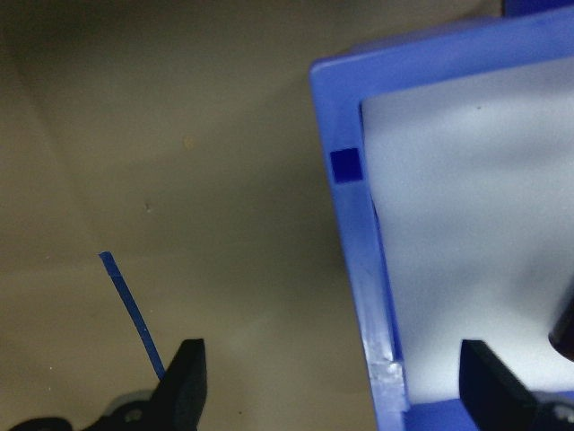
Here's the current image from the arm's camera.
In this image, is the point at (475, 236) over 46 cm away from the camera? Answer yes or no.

no

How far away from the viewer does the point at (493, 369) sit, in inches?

It's roughly 4.7 in from the lens.

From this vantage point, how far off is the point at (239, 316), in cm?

Depth: 32.8 cm.

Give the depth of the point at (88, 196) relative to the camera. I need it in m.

Somewhere near 0.292 m.

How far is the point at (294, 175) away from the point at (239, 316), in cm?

Straight line: 12.8 cm.

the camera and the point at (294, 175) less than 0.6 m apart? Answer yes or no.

yes

